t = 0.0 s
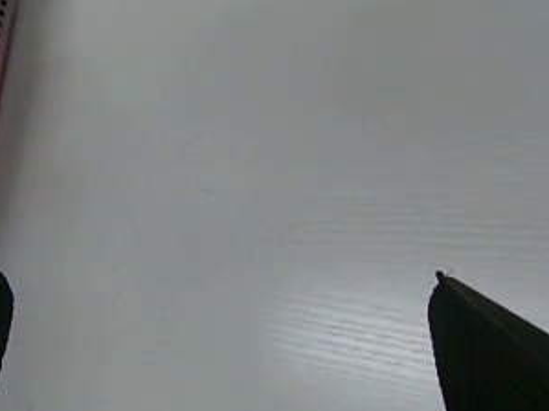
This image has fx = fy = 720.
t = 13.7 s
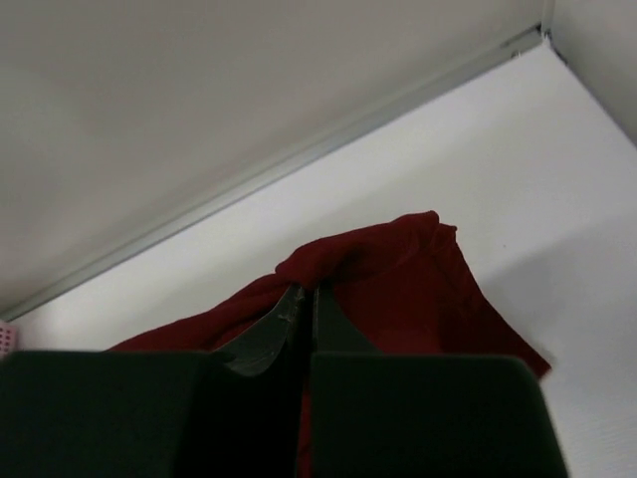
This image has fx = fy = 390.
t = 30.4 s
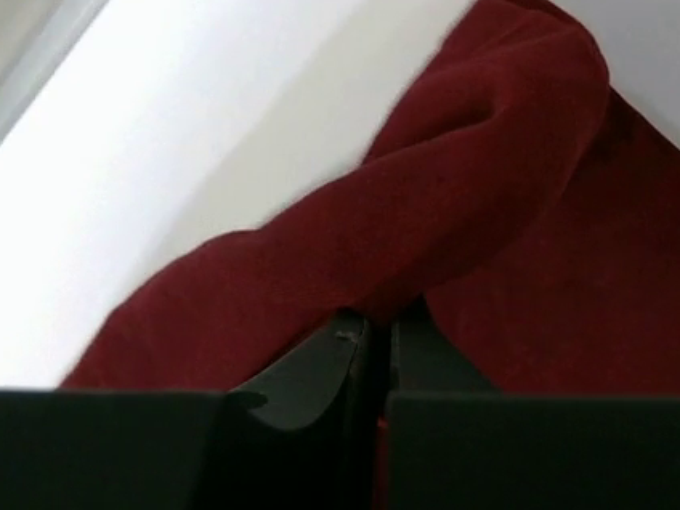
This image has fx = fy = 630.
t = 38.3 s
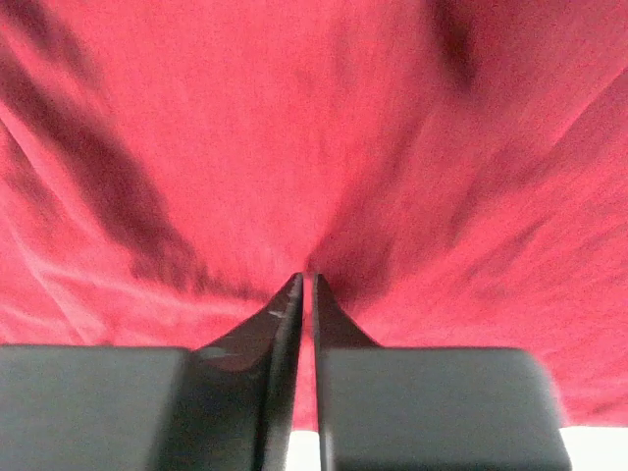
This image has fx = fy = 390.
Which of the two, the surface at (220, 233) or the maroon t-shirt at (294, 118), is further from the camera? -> surface at (220, 233)
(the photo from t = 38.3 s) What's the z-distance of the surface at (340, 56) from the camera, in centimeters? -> 10.9
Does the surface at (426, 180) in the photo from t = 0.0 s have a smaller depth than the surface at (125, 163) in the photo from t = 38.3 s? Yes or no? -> No.
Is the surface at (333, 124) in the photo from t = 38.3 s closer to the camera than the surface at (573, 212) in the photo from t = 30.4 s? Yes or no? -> Yes.
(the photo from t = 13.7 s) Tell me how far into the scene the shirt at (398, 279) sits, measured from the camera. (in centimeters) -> 19.4
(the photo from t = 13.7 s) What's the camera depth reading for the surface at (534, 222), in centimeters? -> 39.9
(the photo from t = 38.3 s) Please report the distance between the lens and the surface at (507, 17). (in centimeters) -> 9.5
